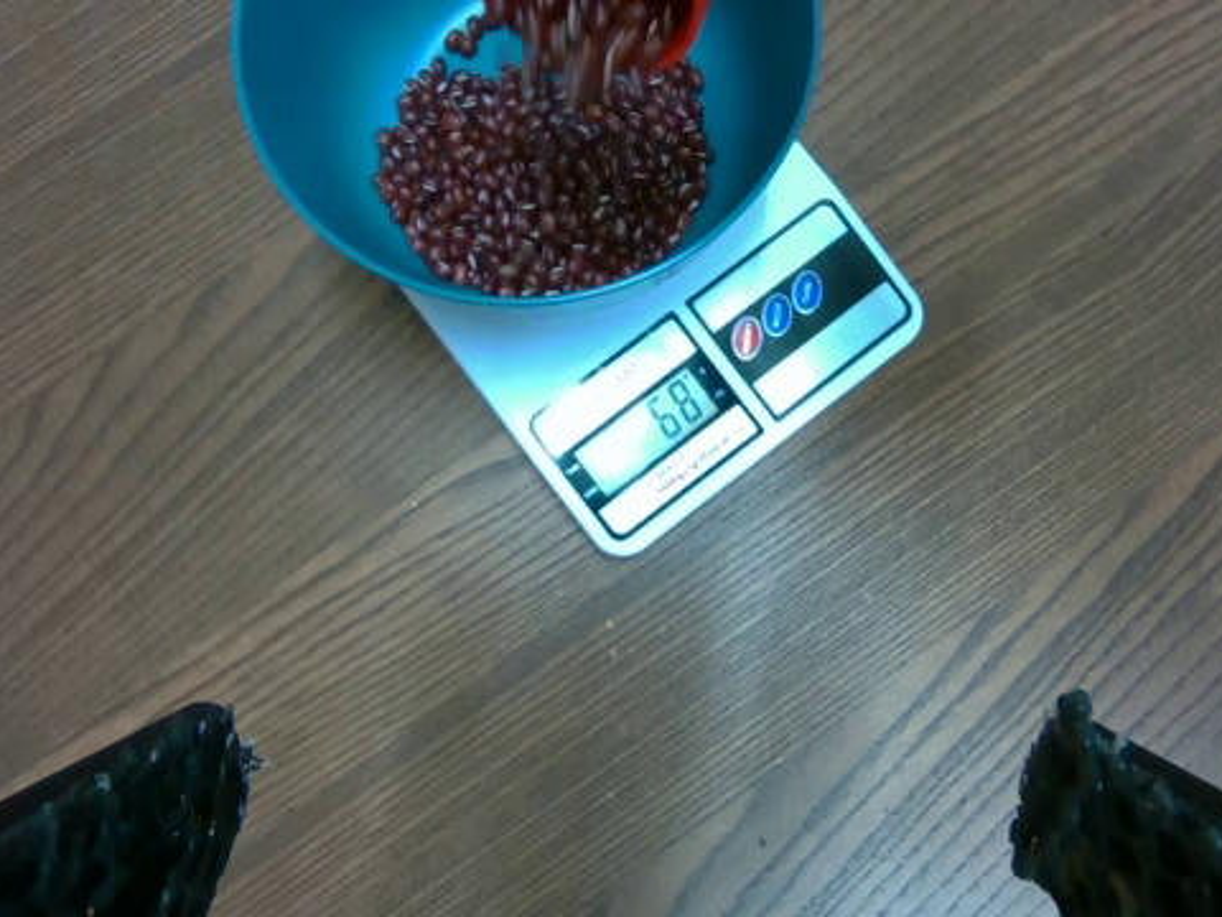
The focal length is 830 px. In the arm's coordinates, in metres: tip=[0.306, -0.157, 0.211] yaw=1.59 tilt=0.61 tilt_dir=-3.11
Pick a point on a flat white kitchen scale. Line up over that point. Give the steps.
Flat white kitchen scale: pixel (721, 383)
Where the gripper would land: (648, 640)
Gap right in the picture ≈ 0.025 m
Gap up in the picture ≈ 0.094 m
Picture right, in the arm's axes = (cos(yaw), sin(yaw)) = (cos(1.59), sin(1.59)) = (-0.019, 1.000)
Picture up, in the arm's axes = (-sin(yaw), cos(yaw)) = (-1.000, -0.019)
Move = gap right * picture right + gap up * picture up = 0.025 * (-0.019, 1.000) + 0.094 * (-1.000, -0.019) = (-0.094, 0.023) m
New position = tip + move = (0.306, -0.157) + (-0.094, 0.023) = (0.212, -0.134) m
Length of the move = sqrt((-0.094)^2 + 0.023^2) = 0.097 m
Lined up before the move (within 0.02 m)? 0.097 >= 0.02, so no
